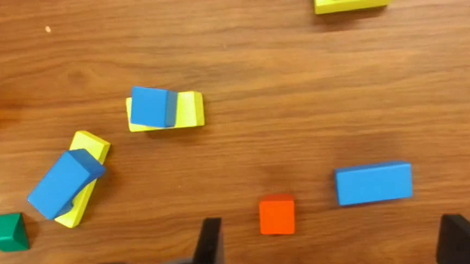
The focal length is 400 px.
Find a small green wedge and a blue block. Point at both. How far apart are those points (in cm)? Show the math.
Small green wedge: pixel (7, 232), depth: about 37.9 cm
Blue block: pixel (152, 107), depth: about 30.8 cm
Difference in the image plane: about 18.9 cm
Depth difference = 37.9 - 30.8 = 7.1 cm
Distance = sqrt(difference in the image plane^2 + depth difference^2) = sqrt(18.9^2 + 7.1^2) = 20.2 cm
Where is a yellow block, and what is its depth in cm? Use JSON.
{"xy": [190, 110], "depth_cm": 33.1}
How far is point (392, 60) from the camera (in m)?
0.334
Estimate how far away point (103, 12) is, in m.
0.352
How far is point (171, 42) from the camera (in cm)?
35.0
